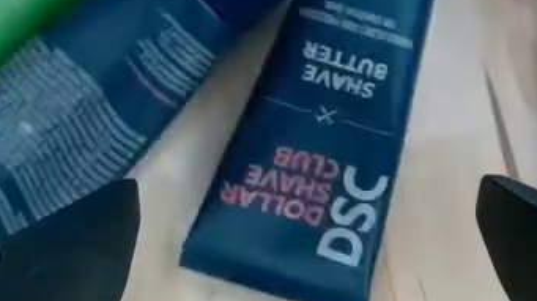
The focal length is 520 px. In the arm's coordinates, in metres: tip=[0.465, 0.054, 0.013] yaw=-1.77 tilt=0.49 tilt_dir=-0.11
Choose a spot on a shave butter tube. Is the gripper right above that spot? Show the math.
Shave butter tube: at (285, 234)
Where the gripper would land: (319, 205)
Error right in the image ≈ -0.008 m
Error up in the image ≈ -0.007 m
Image right, in the arm's axes = (cos(yaw), sin(yaw)) = (cos(-1.77), sin(-1.77)) = (-0.198, -0.980)
Image up, in the arm's axes = (-sin(yaw), cos(yaw)) = (0.980, -0.198)
Move = error right × image right + error up × image up = -0.008 × (-0.198, -0.980) + (-0.007) × (0.980, -0.198) = (-0.005, 0.009) m
New position = tip + move = (0.465, 0.054) + (-0.005, 0.009) = (0.460, 0.063) m
Length of the move = √((-0.005)² + 0.009²) = 0.010 m
Lined up (within 0.02 m)? 0.010 < 0.02, so yes
